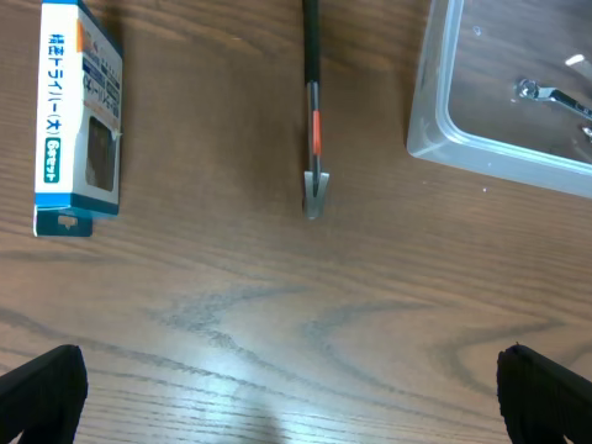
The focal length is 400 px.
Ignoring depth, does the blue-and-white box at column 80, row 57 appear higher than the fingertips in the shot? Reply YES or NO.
YES.

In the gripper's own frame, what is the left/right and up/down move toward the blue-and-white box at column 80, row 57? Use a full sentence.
The in-plane displacement from the gripper axis to the blue-and-white box at column 80, row 57 amounts to 13.8 centimetres left and 5.6 centimetres up.

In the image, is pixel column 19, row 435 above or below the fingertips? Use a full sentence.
In the image, pixel column 19, row 435 is below the fingertips.

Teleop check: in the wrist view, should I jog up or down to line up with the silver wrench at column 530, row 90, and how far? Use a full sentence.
In tool coordinates, the vertical delta from the gripper's pointing axis to the silver wrench is 2.3 centimetres up.

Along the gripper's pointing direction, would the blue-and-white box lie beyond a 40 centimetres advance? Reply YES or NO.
NO

